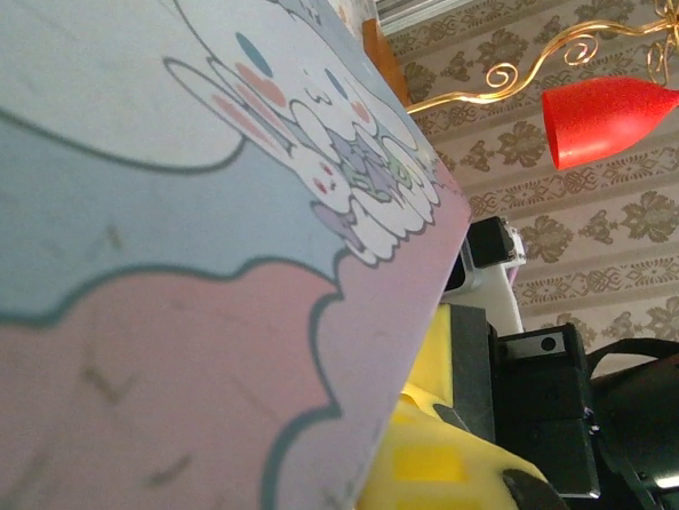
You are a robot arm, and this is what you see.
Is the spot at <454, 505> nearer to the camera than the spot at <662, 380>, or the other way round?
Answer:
The nearer one is the spot at <454, 505>.
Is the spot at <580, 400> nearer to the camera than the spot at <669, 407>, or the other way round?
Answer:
The nearer one is the spot at <580, 400>.
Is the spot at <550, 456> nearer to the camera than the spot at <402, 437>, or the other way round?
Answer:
The nearer one is the spot at <402, 437>.
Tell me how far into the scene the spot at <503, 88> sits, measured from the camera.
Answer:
Its depth is about 20.6 inches.
